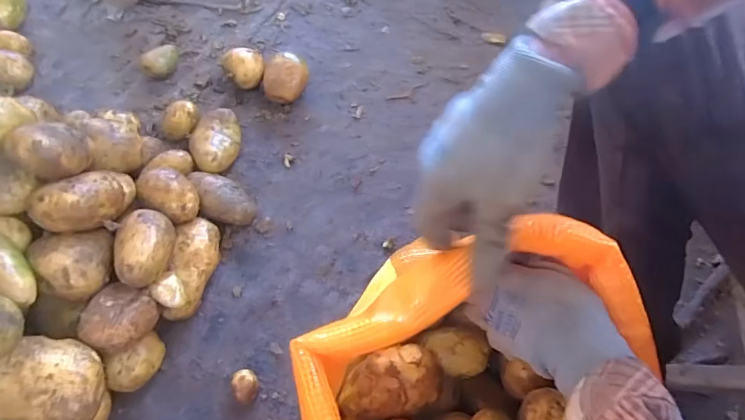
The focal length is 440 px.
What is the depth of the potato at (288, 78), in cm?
70.5
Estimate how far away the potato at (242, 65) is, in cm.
71.3
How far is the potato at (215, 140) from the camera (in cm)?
64.8
